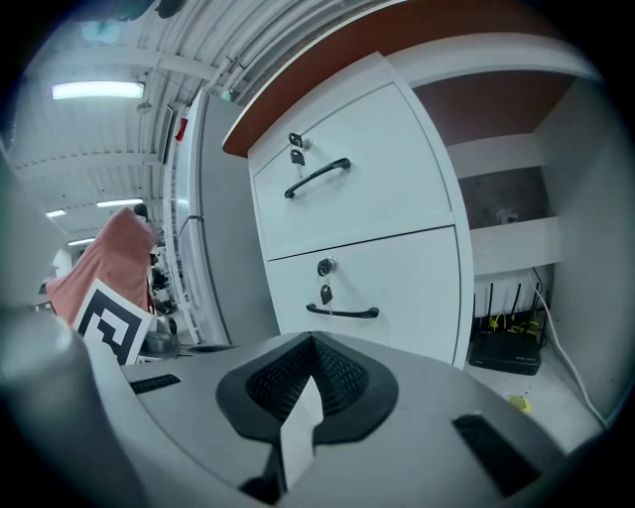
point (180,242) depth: 0.610 metres
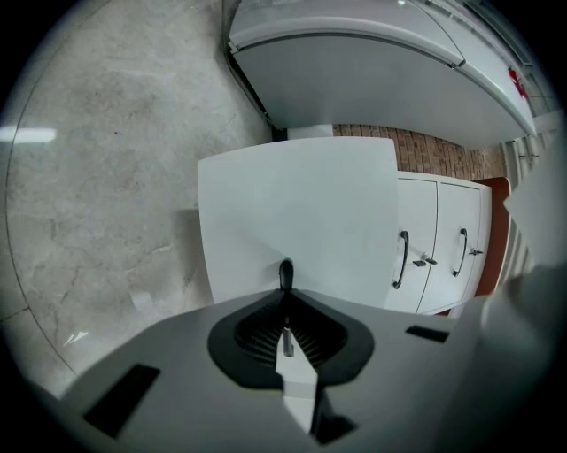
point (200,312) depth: 0.062 metres
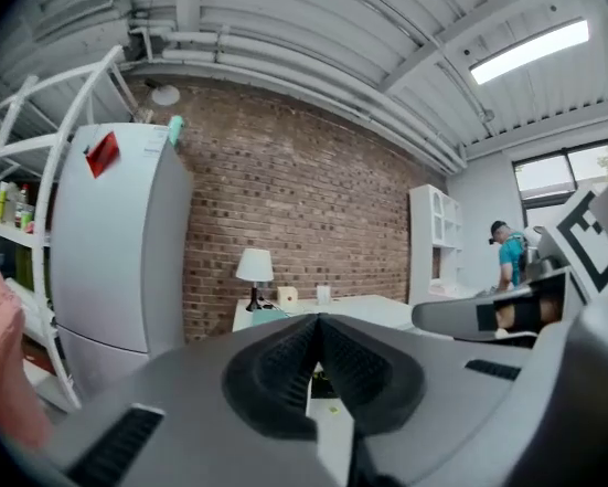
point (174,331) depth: 0.741 metres
